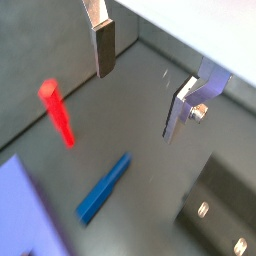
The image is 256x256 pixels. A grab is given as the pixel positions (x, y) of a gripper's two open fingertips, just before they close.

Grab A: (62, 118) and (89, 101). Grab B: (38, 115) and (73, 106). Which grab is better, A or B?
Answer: B

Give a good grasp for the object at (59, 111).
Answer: [[41, 118], [70, 101]]

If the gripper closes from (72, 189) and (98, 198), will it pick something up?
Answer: No

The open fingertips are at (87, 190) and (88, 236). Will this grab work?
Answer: No

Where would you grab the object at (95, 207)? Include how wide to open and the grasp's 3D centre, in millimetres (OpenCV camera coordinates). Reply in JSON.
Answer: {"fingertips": [[98, 176], [116, 199]], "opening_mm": 40, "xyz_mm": [-27, 68, 241]}

